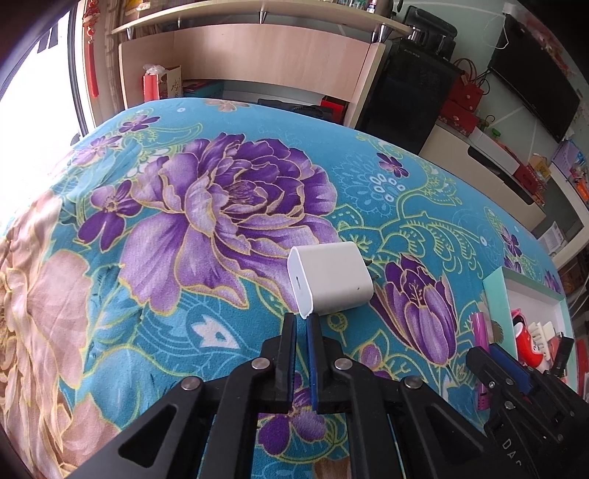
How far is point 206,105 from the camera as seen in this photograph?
274 mm

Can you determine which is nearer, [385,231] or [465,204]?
[385,231]

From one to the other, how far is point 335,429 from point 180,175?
0.764 feet

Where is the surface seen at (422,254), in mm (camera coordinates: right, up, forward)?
(116, 6, 190)

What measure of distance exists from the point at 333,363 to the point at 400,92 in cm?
120.6

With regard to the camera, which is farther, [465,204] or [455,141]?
[455,141]

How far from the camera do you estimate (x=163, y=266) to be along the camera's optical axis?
0.13m

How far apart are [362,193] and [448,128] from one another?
126.6 cm

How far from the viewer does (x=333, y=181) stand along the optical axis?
0.706 ft

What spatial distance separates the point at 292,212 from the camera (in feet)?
0.60

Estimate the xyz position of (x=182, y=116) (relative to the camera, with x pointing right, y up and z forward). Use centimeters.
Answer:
(-16.8, 20.6, 24.6)

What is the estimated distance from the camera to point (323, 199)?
198mm

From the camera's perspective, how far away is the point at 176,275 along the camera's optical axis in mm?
133

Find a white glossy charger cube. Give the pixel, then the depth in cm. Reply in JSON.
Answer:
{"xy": [330, 282], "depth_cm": 12.5}

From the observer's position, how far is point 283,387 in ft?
0.22

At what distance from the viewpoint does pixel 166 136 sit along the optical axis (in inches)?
8.49

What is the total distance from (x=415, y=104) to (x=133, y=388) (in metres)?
1.30
